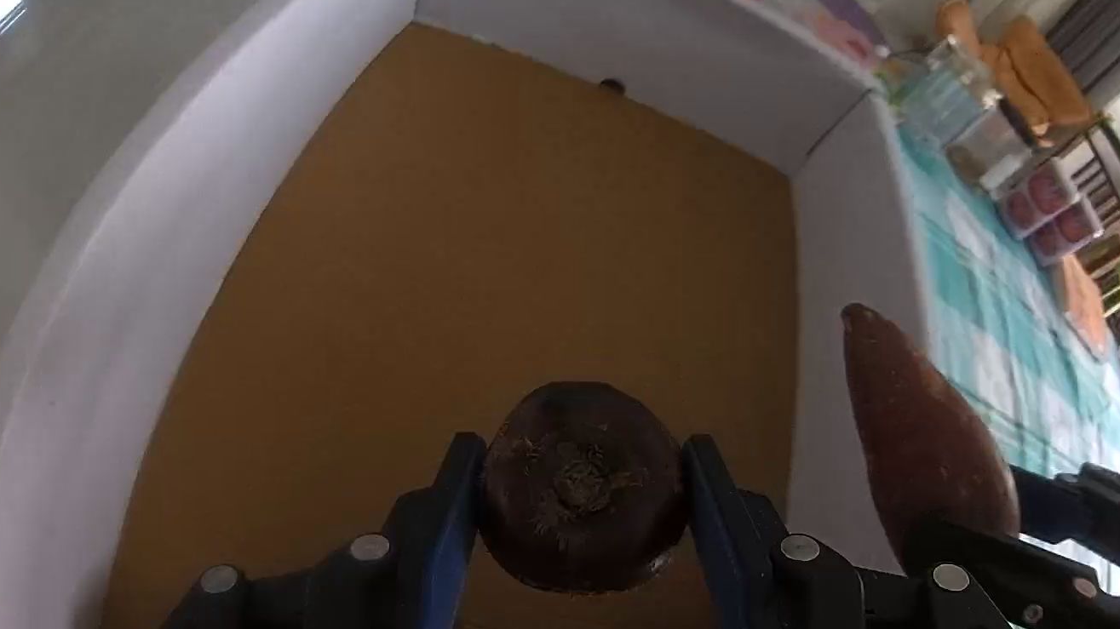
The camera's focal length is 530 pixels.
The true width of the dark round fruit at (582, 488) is 0.038 m.
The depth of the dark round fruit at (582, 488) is 0.087 m.
